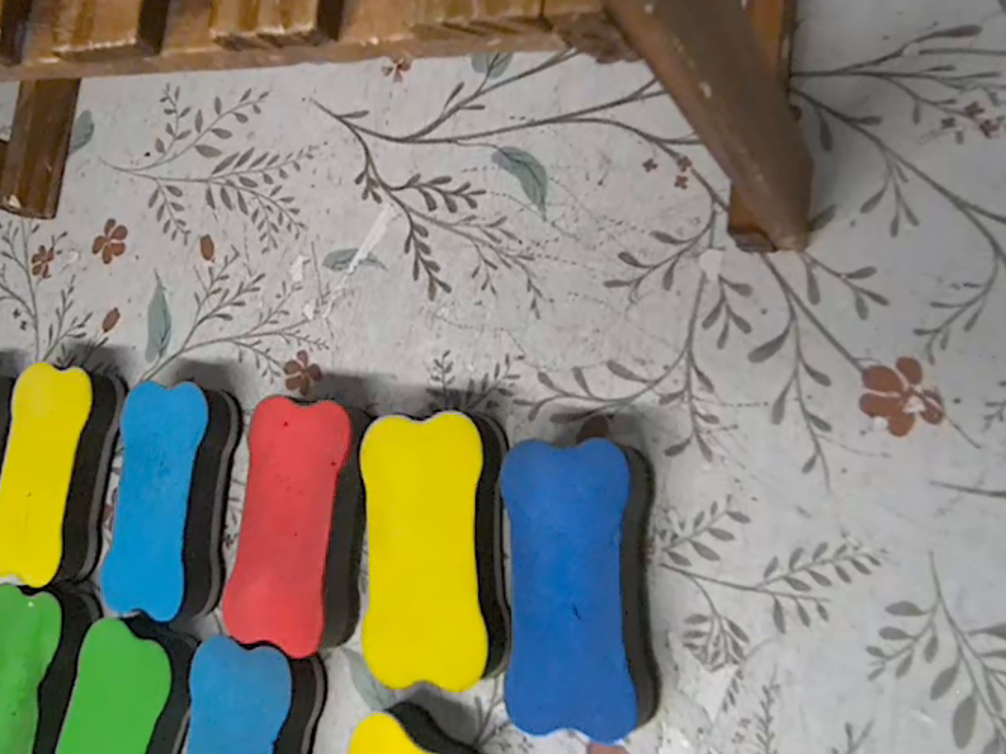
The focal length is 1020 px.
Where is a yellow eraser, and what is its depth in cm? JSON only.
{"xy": [424, 463], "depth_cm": 29.5}
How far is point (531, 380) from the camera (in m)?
0.306
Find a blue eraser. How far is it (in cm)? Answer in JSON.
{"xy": [575, 493], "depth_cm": 27.0}
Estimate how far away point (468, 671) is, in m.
0.277
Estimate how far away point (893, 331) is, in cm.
26.1
